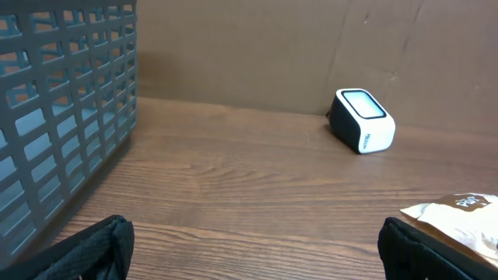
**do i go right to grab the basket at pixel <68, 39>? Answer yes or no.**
no

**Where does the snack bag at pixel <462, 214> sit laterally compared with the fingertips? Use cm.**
right 26.2 cm

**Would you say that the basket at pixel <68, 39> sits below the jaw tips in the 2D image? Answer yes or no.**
no

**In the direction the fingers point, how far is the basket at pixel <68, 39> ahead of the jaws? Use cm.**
~16.1 cm

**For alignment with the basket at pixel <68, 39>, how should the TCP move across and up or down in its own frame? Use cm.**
left 15.7 cm and up 5.6 cm

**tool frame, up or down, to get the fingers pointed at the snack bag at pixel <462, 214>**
down

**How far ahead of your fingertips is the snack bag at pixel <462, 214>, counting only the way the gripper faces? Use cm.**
~16.7 cm

